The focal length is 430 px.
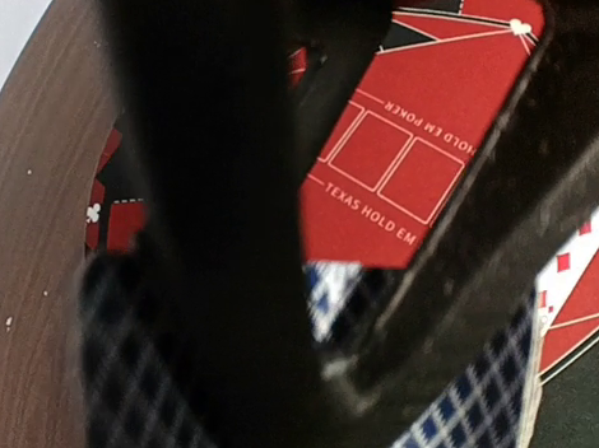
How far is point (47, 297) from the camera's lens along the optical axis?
30.2 centimetres

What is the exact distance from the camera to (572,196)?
0.037 m

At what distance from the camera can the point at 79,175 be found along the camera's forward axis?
32.7cm

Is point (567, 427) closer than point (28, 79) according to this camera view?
Yes

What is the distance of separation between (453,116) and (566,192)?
23.9cm

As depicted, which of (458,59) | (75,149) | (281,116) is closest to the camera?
(281,116)

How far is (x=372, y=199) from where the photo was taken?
0.831 feet

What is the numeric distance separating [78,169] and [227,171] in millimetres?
353

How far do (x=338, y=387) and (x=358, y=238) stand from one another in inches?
8.17

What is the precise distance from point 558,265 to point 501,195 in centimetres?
21.4

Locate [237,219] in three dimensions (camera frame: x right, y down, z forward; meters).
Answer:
(-0.005, 0.000, 0.031)

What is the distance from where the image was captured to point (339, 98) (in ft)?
0.314

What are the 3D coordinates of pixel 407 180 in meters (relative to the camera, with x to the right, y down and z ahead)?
(0.065, -0.026, 0.251)

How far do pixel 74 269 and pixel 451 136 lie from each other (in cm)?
28.8

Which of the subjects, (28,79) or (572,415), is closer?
(572,415)

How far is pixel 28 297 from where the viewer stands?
0.309m

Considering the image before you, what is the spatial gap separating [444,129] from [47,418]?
14.14 inches

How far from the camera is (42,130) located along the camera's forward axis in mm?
359

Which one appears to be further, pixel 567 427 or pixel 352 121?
pixel 352 121

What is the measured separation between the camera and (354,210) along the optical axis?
254 mm

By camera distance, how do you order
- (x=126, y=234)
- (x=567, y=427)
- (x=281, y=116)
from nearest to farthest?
(x=281, y=116) → (x=567, y=427) → (x=126, y=234)

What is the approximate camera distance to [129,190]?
303 millimetres

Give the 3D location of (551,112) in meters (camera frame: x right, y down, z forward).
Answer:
(0.026, -0.011, 0.038)
